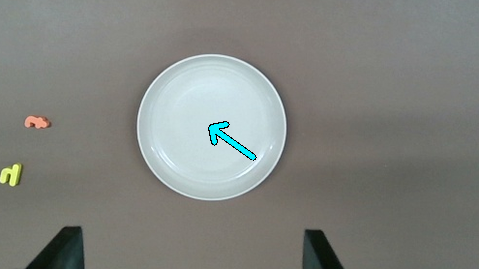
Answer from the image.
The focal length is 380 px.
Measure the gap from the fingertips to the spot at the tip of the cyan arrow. 355 millimetres
